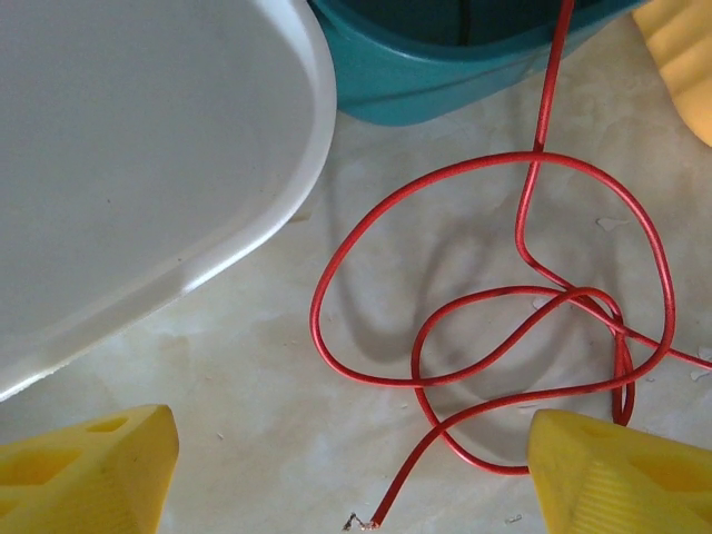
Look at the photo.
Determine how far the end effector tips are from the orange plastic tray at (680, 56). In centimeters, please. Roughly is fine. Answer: Around 23 centimeters to the orange plastic tray at (680, 56).
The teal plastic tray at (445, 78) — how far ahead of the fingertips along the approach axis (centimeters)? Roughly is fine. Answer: 8 centimeters.
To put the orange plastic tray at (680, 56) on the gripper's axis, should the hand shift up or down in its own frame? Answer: For pointing at the orange plastic tray at (680, 56), the required vertical shift in the gripper's frame is up.
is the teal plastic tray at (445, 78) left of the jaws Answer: no
